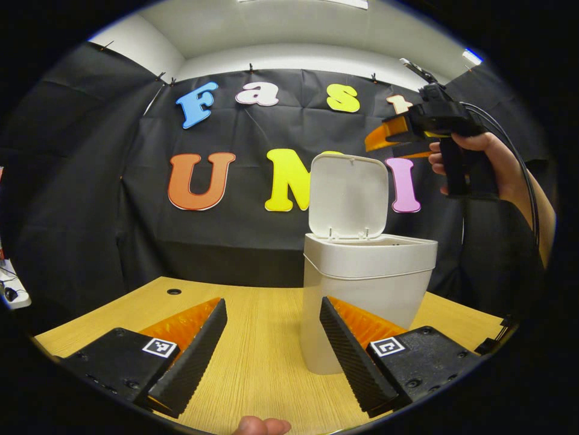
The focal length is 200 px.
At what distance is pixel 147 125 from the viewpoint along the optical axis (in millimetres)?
683

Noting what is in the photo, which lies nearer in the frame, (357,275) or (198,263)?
(357,275)

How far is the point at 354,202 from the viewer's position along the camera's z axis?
1.301 feet

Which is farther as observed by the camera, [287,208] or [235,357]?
[287,208]

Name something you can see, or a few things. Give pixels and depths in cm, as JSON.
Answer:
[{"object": "white bin", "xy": [363, 302], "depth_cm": 20.7}, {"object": "desk", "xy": [254, 338], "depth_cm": 35.5}]

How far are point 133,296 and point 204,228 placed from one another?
1.342ft

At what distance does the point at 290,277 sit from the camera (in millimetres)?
733

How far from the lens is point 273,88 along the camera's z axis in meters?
0.802

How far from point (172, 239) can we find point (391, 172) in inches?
39.79

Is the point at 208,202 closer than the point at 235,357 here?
No

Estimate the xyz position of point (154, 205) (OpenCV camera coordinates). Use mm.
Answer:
(-581, -62, 687)

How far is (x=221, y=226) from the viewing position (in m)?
0.716

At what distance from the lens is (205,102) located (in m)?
0.767

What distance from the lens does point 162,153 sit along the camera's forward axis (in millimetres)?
719

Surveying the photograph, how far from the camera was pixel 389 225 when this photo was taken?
791 millimetres

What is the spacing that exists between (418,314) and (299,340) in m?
0.378

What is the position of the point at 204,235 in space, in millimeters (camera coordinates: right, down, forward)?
(-336, 79, 706)

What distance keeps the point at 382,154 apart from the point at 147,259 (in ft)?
3.979
